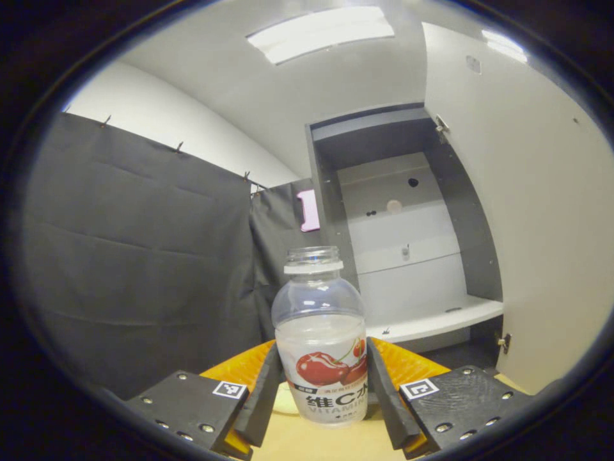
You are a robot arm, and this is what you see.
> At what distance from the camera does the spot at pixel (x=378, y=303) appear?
The spot at pixel (x=378, y=303) sits about 39.2 cm away.
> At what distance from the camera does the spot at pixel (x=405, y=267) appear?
The spot at pixel (x=405, y=267) sits about 38.6 cm away.
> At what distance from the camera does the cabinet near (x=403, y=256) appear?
The cabinet near (x=403, y=256) sits about 39.2 cm away.
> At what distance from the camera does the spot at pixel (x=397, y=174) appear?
The spot at pixel (x=397, y=174) sits about 42.2 cm away.
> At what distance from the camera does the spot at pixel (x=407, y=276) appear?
The spot at pixel (x=407, y=276) sits about 38.0 cm away.
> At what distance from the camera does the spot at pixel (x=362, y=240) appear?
The spot at pixel (x=362, y=240) sits about 42.9 cm away.
